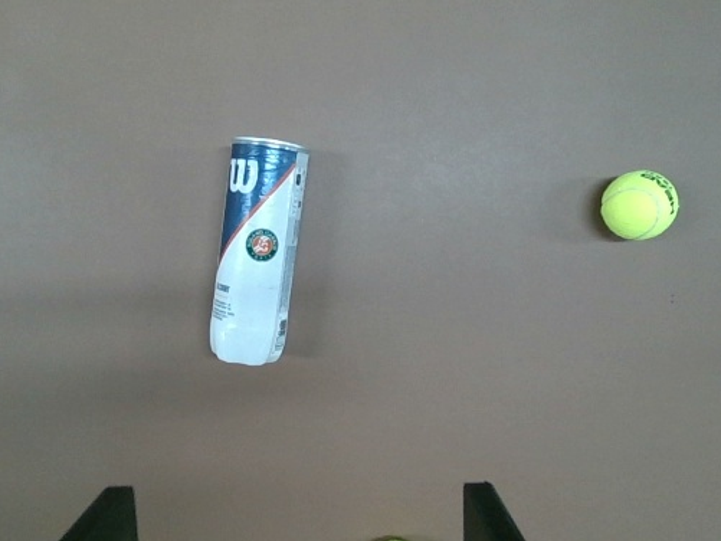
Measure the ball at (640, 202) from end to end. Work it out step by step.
Physical size ≈ 6.4 cm
Endpoints: (640, 170), (640, 239)
Size in pixels = 239 - 170 = 69 px
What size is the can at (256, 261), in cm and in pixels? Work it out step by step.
Physical size ≈ 20.8 cm
Endpoints: (245, 362), (271, 139)
Size in pixels = √((271 - 245)² + (362 - 139)²) = 225 px
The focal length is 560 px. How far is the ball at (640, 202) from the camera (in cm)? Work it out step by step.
Depth = focal length · physical size / size in pixels = 560 · 6.4 / 69 = 51.9 cm
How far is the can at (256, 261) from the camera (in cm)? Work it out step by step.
Depth = focal length · physical size / size in pixels = 560 · 20.8 / 225 = 51.8 cm
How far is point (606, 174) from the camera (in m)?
0.562
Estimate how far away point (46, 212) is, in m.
0.573
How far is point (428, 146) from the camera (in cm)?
56.1
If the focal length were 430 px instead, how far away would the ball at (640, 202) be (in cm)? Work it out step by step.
Depth = focal length · physical size / size in pixels = 430 · 6.4 / 69 = 39.9 cm
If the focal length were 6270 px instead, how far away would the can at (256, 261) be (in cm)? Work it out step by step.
Depth = focal length · physical size / size in pixels = 6270 · 20.8 / 225 = 579.6 cm
